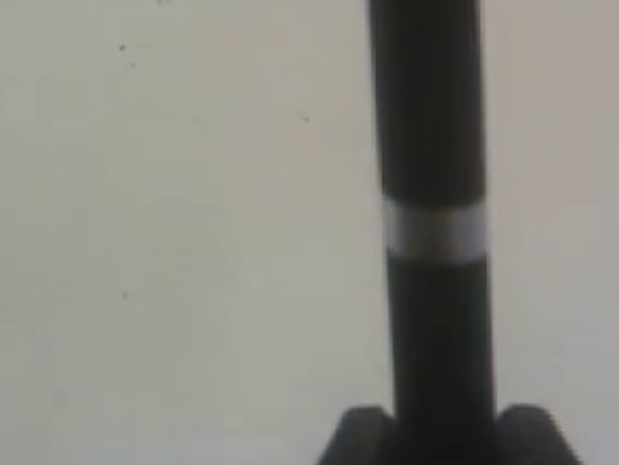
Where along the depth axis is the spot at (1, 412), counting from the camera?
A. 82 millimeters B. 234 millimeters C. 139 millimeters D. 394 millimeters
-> D. 394 millimeters
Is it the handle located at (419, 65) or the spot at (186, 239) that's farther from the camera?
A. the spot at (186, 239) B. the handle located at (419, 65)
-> A. the spot at (186, 239)
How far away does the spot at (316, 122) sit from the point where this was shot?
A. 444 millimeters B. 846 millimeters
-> A. 444 millimeters
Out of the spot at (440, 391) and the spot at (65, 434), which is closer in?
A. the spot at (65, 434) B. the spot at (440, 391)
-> B. the spot at (440, 391)
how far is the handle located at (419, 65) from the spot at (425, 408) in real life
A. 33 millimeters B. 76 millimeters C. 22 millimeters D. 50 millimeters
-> A. 33 millimeters
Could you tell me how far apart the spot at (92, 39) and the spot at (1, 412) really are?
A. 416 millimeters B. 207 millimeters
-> B. 207 millimeters
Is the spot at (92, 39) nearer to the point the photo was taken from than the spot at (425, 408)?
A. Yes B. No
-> B. No
